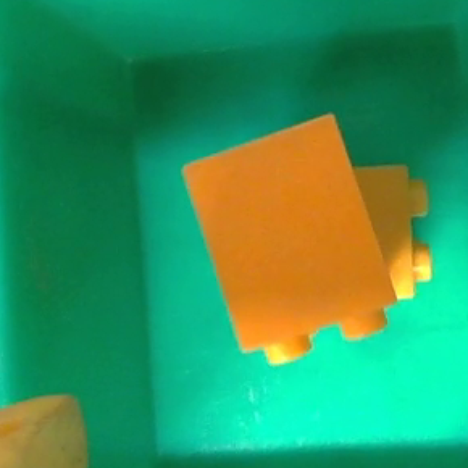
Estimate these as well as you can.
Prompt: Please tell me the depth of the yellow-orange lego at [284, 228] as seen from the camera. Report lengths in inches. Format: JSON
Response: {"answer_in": 4.8}

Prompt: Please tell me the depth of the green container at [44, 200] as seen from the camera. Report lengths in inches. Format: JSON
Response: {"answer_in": 5.2}

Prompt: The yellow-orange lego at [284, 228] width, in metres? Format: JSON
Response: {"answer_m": 0.031}

